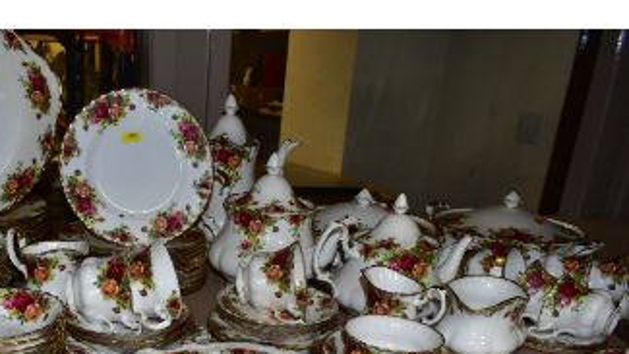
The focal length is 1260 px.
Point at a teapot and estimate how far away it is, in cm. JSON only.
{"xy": [388, 252], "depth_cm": 143.9}
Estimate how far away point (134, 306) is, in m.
1.38
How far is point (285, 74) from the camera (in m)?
1.99
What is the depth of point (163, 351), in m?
1.37
